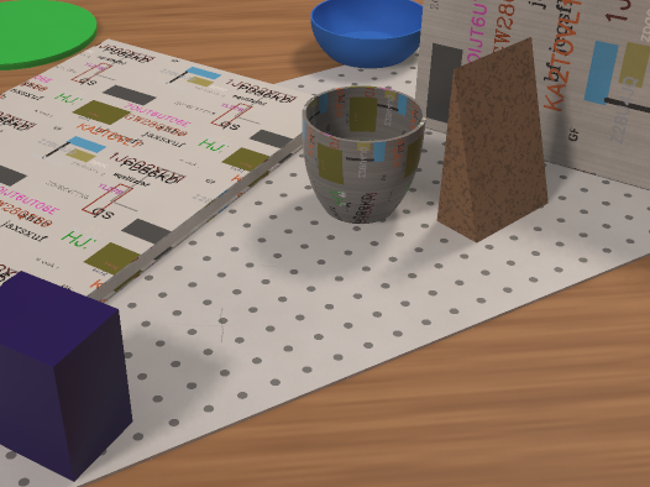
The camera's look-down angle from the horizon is 35 deg.
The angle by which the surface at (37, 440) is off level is 90 deg.
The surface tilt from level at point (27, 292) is 0 deg.
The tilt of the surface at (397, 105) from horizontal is 89 deg.
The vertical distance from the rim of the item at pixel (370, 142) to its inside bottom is 0.038 m.
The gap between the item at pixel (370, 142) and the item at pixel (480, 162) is 0.010 m.
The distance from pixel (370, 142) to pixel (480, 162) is 0.048 m.
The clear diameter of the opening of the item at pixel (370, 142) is 0.048 m.
